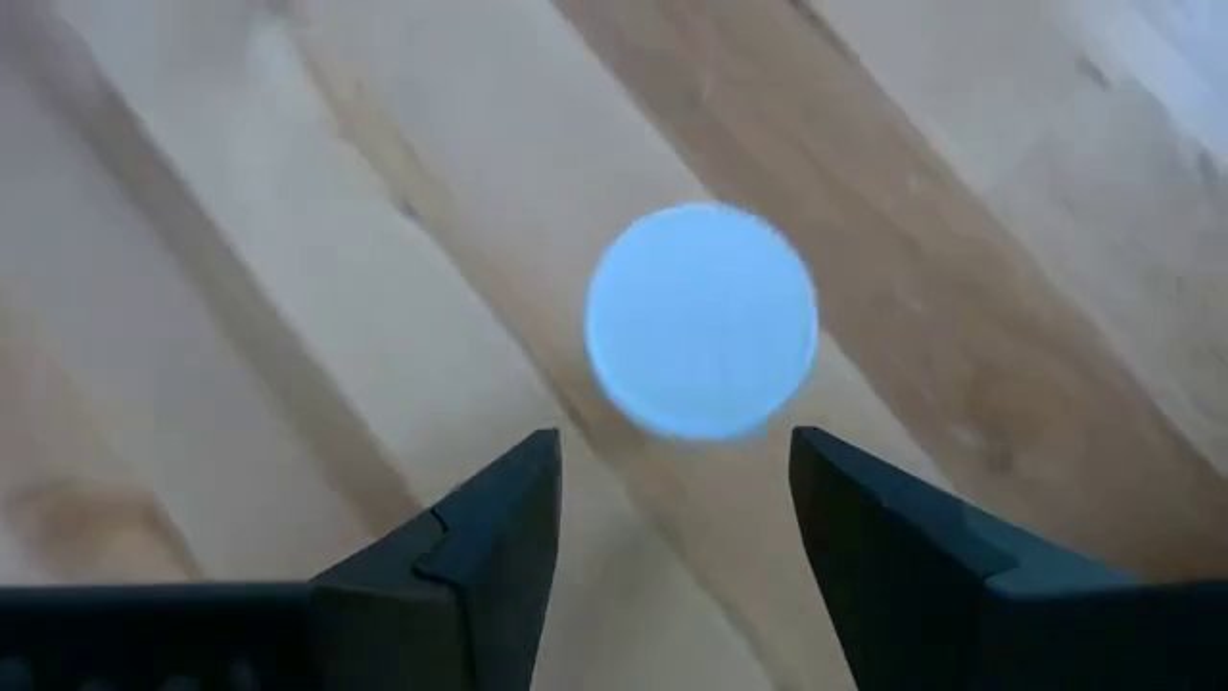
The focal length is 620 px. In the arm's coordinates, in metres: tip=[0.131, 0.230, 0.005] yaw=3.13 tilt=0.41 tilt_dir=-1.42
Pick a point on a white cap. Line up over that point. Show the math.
White cap: pixel (701, 319)
Going straight down, the gripper lands at: (685, 440)
Offset right in the picture ≈ 0.001 m
Offset up in the picture ≈ 0.020 m
Picture right, in the arm's axes = (cos(yaw), sin(yaw)) = (cos(3.13), sin(3.13)) = (-1.000, 0.012)
Picture up, in the arm's axes = (-sin(yaw), cos(yaw)) = (-0.012, -1.000)
Move = offset right × picture right + offset up × picture up = 0.001 × (-1.000, 0.012) + 0.020 × (-0.012, -1.000) = (-0.001, -0.020) m
New position = tip + move = (0.131, 0.230) + (-0.001, -0.020) = (0.130, 0.210) m
Length of the move = √((-0.001)² + (-0.020)²) = 0.02002 m
Lined up to begin with (within 0.02 m)? 0.02002 ≥ 0.02, so no
